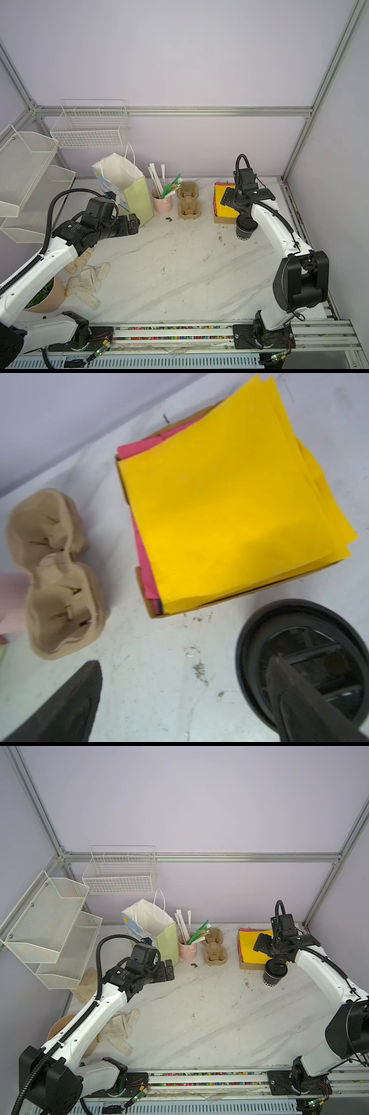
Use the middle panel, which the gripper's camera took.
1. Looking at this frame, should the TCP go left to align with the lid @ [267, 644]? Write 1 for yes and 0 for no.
0
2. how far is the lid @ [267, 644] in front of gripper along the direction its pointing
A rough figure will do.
roughly 4cm
